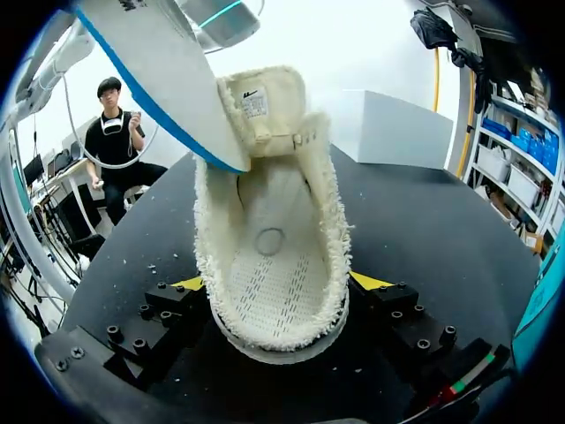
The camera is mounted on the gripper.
Let me know the depth of the spot at 169,283.
Answer:
4 in
Let me know the depth of the spot at 381,213.
Answer:
8 in
Let me know the depth of the spot at 357,77.
Answer:
44 in
Let me know the depth of the spot at 370,79.
Answer:
44 in
